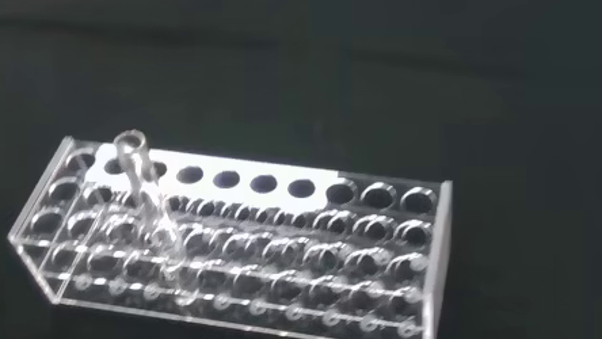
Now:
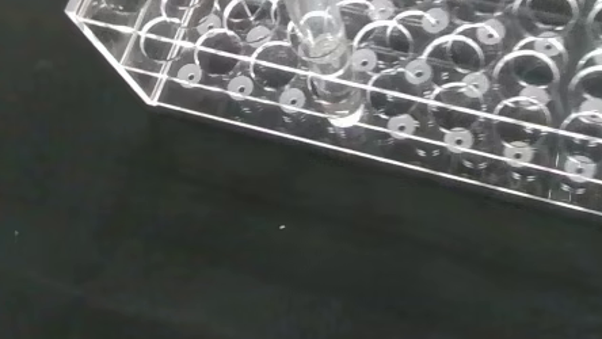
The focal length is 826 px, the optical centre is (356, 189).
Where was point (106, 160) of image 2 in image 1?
[23, 337]
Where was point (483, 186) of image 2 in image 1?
[273, 333]
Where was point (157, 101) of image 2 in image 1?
[61, 298]
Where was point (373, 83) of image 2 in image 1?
[204, 275]
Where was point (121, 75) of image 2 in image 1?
[37, 281]
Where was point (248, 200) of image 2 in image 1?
out of view
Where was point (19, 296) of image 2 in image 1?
out of view
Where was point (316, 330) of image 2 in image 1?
out of view
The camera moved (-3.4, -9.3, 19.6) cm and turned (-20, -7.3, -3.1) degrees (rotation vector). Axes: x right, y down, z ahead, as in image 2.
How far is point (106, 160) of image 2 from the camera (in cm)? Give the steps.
Same point in image 1: (23, 337)
Lens distortion: small
With the camera's turn undone = (23, 337) rotated by (20, 7.3, 3.1) degrees = (141, 30)
Parallax in y = 30 - 160 = -130 px
Pixels from centre = 30 - 189 = -159 px
Depth = (focal length · move down - pixels from centre · move ahead) / parallax = (826 · (-9.3) - (-159) · 19.6) / (-130) = (-7681.8 - (-3116.4)) / (-130) = -4565.4 / (-130) = 35.1 cm
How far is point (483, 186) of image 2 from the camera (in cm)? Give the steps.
Same point in image 1: (273, 333)
Lens distortion: small
With the camera's turn undone = (273, 333) rotated by (20, 7.3, 3.1) degrees = (380, 40)
Parallax in y = 40 - 186 = -146 px
Pixels from centre = 40 - 189 = -149 px
Depth = (focal length · move down - pixels from centre · move ahead) / parallax = (826 · (-9.3) - (-149) · 19.6) / (-146) = (-7681.8 - (-2920.4)) / (-146) = -4761.4 / (-146) = 32.6 cm
